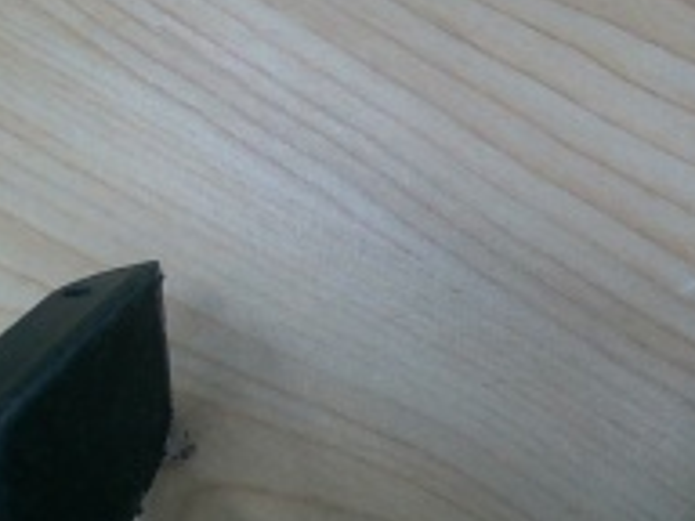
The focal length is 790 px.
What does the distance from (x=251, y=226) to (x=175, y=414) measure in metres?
0.029

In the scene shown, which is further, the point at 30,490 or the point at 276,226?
the point at 276,226

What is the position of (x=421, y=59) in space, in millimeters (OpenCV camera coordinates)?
(12, -33, 130)

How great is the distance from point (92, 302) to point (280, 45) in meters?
0.069

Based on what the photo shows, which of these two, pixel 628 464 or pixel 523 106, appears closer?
pixel 628 464

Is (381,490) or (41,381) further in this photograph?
(381,490)

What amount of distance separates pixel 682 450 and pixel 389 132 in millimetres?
63

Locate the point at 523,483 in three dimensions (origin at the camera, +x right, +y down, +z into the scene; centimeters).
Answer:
(2.2, 2.8, 9.7)

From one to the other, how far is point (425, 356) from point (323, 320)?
0.015 m

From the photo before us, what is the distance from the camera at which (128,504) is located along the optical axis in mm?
84

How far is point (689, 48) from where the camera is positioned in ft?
0.419

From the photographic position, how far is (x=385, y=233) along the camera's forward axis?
11.5cm

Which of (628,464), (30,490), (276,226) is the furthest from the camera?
(276,226)

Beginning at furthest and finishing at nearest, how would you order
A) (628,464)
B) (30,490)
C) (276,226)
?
1. (276,226)
2. (628,464)
3. (30,490)

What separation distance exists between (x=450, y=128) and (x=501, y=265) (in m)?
0.025

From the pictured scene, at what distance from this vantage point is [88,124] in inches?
5.07

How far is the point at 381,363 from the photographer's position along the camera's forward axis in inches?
4.16

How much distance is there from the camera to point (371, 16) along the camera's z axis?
0.136 metres

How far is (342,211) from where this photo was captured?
0.117 m

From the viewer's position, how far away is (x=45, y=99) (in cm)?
13.2

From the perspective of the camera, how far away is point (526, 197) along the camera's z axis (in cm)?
11.6

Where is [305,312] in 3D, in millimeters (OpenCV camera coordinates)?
(-6, 7, 110)
